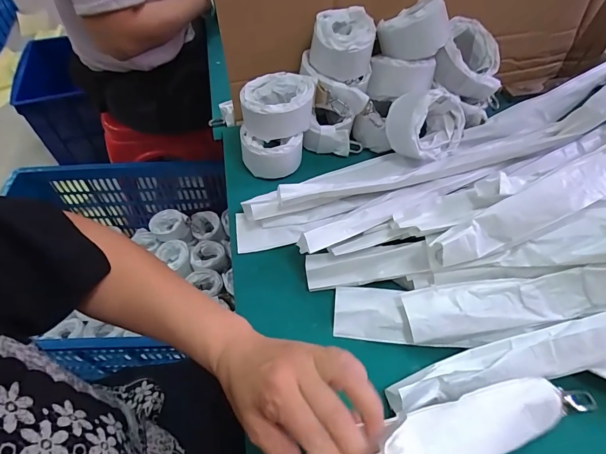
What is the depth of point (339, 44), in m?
0.456
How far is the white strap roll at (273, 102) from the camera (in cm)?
49.6
